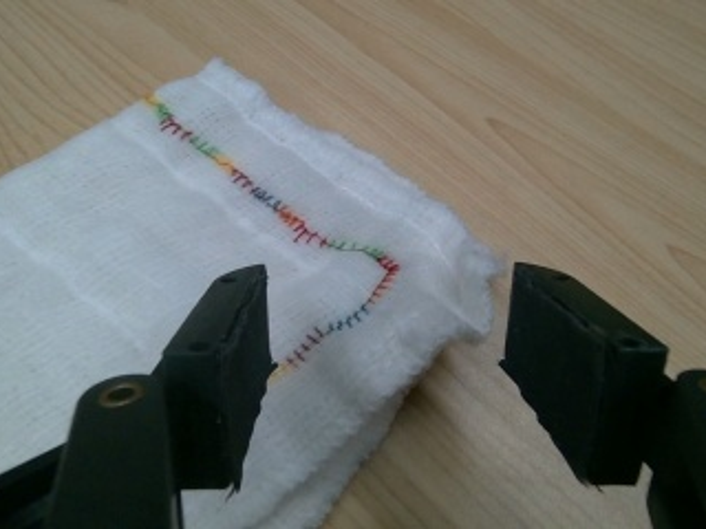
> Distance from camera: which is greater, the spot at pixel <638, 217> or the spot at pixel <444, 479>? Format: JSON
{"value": "spot at pixel <638, 217>"}
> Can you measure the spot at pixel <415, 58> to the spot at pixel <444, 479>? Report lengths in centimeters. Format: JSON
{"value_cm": 15.9}
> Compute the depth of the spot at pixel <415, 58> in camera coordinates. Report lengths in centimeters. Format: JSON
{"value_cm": 19.8}
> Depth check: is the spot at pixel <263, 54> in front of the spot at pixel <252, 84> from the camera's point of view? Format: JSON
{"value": false}
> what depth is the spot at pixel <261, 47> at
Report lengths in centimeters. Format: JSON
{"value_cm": 19.7}
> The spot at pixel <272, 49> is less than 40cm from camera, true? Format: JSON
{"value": true}
